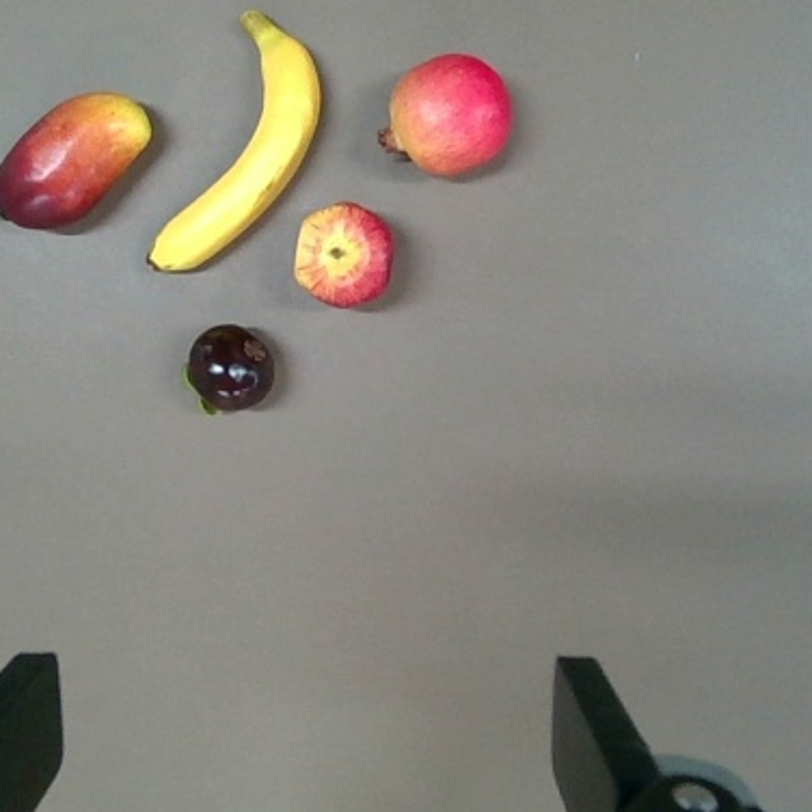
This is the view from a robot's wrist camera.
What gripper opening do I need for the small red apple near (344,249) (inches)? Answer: 2.4
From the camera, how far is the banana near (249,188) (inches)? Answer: 22.2
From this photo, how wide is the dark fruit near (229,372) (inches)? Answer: 2.3
